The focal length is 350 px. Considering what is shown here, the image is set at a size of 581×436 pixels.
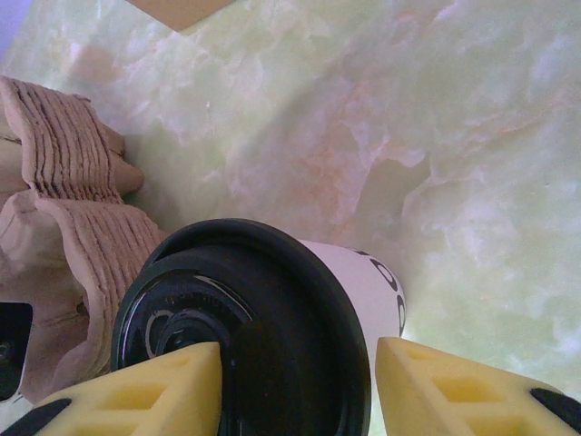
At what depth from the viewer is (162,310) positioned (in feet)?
0.33

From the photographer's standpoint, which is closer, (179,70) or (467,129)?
(467,129)

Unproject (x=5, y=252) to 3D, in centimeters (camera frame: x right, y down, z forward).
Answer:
(-17.9, 2.1, 21.8)

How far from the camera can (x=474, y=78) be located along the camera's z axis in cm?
17.4

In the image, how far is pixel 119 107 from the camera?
31.5 centimetres

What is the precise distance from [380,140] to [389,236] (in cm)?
5.4

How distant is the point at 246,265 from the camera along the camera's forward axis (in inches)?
3.65

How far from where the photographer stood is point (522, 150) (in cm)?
16.3

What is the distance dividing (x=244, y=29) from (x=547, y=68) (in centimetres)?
18.5

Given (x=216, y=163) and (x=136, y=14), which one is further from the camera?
(x=136, y=14)

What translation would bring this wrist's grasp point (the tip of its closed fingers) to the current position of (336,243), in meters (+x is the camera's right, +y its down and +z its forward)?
(0.024, -0.022, 0.115)

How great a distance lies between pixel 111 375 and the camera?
73 millimetres

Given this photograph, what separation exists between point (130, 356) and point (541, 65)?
20.5cm

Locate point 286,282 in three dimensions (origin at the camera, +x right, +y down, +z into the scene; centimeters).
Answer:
(-0.2, 1.7, 9.4)

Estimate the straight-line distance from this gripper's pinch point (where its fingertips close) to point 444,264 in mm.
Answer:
115

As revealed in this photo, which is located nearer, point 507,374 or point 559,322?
point 507,374

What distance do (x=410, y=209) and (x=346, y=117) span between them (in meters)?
0.07

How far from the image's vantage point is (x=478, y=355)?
17.0 centimetres

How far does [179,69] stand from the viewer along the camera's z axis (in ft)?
0.91

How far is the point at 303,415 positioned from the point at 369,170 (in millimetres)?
146

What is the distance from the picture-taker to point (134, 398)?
0.233 ft

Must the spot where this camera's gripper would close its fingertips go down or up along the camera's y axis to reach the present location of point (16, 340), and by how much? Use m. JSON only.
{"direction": "down", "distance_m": 0.019}

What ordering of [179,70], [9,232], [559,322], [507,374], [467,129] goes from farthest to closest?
1. [179,70]
2. [9,232]
3. [467,129]
4. [559,322]
5. [507,374]

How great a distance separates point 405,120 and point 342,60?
5.5 centimetres

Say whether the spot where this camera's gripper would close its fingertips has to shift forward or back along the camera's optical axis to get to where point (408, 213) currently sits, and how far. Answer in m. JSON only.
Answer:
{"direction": "forward", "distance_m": 0.096}

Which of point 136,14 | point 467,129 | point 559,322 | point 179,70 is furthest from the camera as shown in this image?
point 136,14

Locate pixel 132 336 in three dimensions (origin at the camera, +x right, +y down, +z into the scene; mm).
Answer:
(-48, 36, 106)
